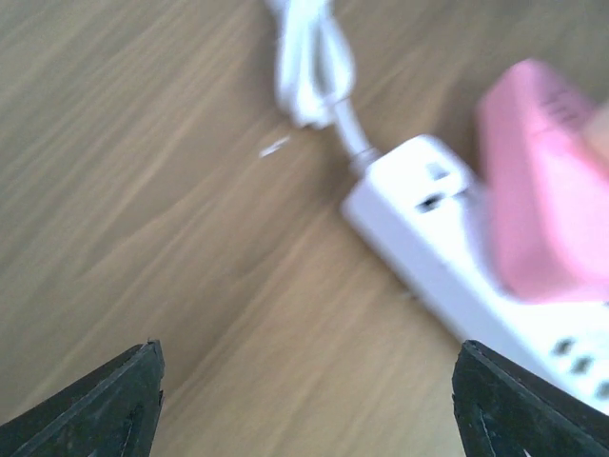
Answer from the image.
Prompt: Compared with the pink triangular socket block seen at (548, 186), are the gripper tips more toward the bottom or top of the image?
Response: bottom

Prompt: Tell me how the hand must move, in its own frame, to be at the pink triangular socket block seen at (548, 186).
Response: right 0.099 metres / up 0.024 metres / forward 0.073 metres

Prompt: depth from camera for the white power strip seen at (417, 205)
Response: 0.170 metres

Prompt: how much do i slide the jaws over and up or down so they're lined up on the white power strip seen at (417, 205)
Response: right 0.051 metres / up 0.010 metres

